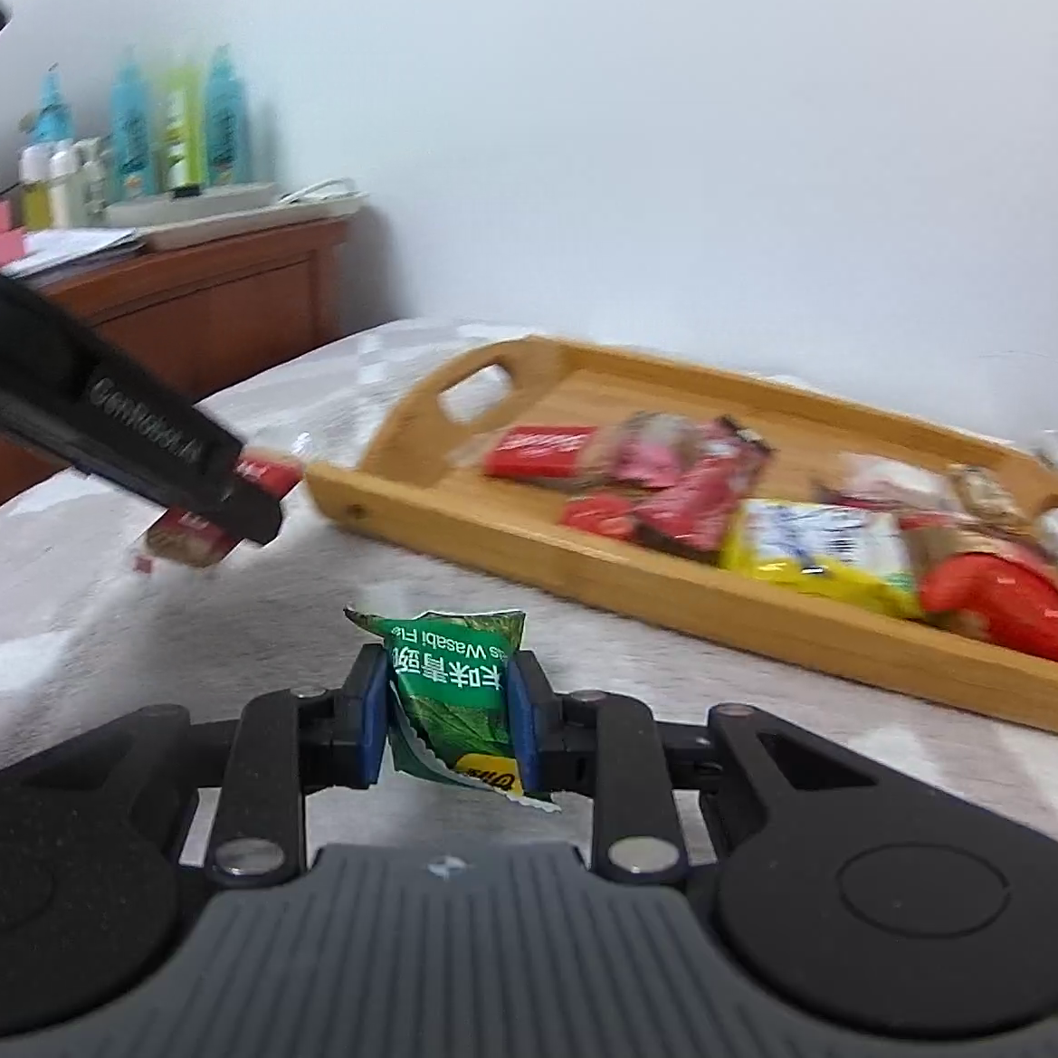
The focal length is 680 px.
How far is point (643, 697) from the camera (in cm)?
20.7
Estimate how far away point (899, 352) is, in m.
0.524
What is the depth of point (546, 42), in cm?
55.3
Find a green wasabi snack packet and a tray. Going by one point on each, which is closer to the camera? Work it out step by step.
Green wasabi snack packet: pixel (449, 721), depth ≈ 12.0 cm
Tray: pixel (409, 492), depth ≈ 26.6 cm
Depths: 12.0 < 26.6
Closer: green wasabi snack packet
